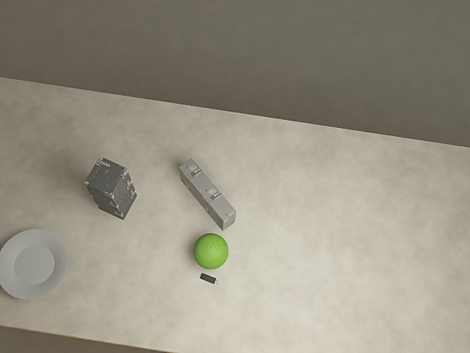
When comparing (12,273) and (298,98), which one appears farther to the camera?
(298,98)

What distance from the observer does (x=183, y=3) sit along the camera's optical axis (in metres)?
2.348

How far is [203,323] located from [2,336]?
0.898 meters

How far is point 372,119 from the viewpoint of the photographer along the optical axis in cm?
219.7

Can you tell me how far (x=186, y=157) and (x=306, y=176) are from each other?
30.1 cm

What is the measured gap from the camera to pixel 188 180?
134.9 cm

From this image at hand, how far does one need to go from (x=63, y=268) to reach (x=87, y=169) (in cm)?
24.9

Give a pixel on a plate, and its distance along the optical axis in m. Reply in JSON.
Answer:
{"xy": [33, 264], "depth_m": 1.339}

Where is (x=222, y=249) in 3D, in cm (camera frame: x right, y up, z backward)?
(-2.9, -16.3, -130.1)

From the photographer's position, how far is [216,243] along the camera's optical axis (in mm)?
1301

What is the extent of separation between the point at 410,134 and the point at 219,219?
1123mm

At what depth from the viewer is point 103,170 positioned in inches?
48.59

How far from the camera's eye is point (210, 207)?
133.3 centimetres

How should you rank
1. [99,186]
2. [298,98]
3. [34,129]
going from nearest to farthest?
[99,186] → [34,129] → [298,98]

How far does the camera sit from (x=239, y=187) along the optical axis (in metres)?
1.427

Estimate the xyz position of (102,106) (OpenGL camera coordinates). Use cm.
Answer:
(-33.9, 18.0, -149.1)

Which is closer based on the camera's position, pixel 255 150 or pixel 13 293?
pixel 13 293

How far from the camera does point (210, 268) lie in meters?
1.308
